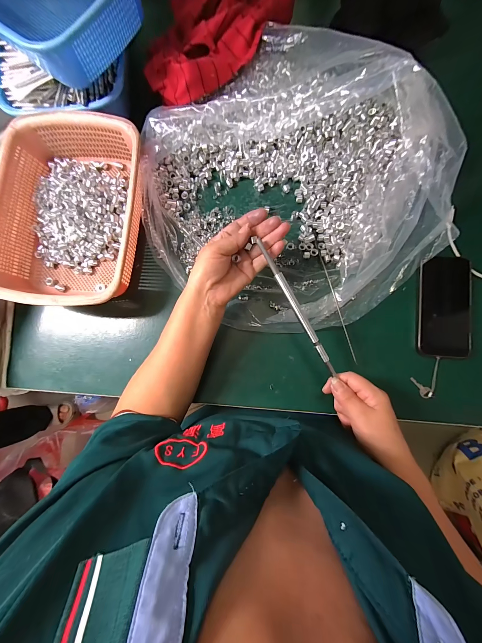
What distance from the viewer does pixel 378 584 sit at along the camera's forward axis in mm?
143

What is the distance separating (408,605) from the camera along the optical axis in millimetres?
134

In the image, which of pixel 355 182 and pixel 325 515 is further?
pixel 355 182

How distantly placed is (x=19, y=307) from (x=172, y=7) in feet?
2.021

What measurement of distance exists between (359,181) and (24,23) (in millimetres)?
549

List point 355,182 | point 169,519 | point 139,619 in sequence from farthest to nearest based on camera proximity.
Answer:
point 355,182
point 169,519
point 139,619

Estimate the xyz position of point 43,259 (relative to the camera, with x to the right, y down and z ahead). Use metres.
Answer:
(-0.336, -0.106, 0.420)

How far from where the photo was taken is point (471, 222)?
52.7 cm

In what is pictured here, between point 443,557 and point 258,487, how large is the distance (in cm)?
15.6

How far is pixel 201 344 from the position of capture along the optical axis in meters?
0.339

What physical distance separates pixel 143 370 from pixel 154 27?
0.622 meters

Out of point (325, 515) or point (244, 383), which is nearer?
point (325, 515)

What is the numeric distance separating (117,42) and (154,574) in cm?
60.3

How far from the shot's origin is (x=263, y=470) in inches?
7.39

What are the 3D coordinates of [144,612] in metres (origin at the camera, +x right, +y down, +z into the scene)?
(-0.045, 0.136, 0.115)

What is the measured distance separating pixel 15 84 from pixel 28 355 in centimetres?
43.4

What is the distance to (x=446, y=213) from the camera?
34.9 centimetres

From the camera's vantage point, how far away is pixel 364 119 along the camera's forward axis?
38.7 centimetres

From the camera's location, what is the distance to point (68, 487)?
0.197m

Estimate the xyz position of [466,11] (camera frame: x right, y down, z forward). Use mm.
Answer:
(402, -553, 440)

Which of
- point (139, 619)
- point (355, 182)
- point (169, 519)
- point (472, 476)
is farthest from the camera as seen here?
point (472, 476)

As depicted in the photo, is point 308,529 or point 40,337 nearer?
point 308,529

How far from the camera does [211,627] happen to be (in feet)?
0.405
